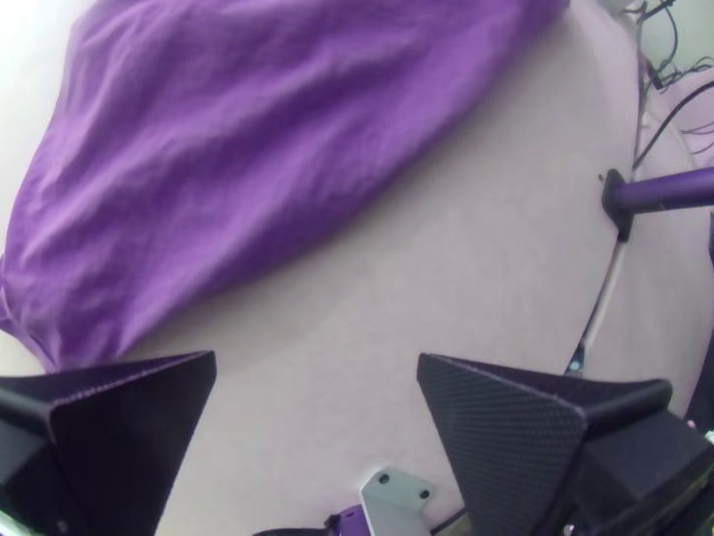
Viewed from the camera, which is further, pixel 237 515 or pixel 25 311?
pixel 237 515

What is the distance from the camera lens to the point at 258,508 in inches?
7.49

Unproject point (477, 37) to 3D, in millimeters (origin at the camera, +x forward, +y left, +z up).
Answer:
(194, -92, 163)

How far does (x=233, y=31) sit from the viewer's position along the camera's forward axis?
0.154 metres

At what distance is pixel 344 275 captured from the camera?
0.199 meters

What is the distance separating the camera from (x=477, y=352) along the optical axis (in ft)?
0.713

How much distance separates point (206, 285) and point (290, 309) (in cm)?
5.1

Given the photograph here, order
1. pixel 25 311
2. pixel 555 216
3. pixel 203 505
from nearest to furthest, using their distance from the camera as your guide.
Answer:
pixel 25 311, pixel 203 505, pixel 555 216

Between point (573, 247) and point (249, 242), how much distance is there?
239mm

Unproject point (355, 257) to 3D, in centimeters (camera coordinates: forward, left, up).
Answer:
(20.1, 0.1, 0.6)

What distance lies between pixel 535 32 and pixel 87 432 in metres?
0.372

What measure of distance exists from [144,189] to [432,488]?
27.6 centimetres

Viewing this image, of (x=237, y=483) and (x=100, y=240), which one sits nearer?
(x=100, y=240)

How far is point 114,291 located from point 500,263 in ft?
0.792

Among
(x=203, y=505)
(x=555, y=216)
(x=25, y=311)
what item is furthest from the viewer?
(x=555, y=216)

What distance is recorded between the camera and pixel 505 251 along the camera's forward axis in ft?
0.723

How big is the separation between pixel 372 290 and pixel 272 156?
0.095 metres

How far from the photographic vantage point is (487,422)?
7.0cm

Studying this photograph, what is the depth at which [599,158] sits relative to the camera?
0.799 feet

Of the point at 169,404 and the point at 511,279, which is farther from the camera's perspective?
the point at 511,279

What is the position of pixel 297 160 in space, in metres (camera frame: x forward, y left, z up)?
(0.171, 0.030, 0.056)

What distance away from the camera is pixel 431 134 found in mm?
191

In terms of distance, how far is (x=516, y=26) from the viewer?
0.196 m
